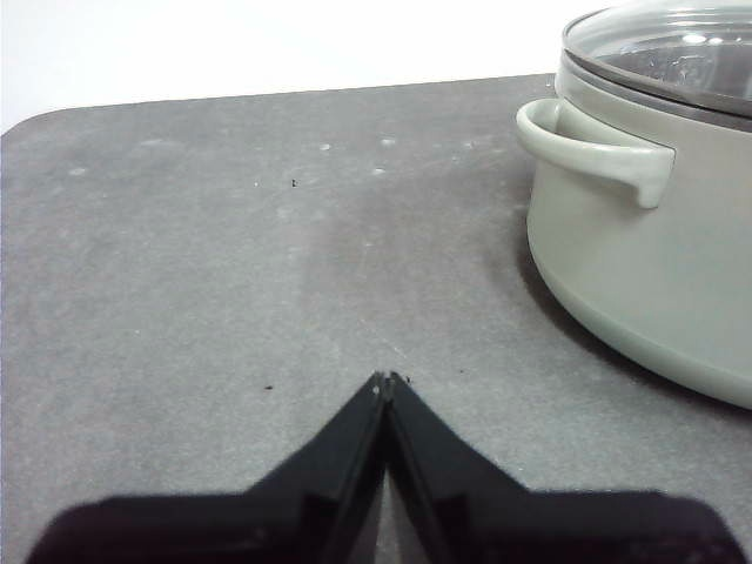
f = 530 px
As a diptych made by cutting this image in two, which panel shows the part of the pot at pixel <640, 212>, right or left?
right
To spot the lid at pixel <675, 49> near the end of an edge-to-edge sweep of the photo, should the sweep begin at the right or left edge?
left
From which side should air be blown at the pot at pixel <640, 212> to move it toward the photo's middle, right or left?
right
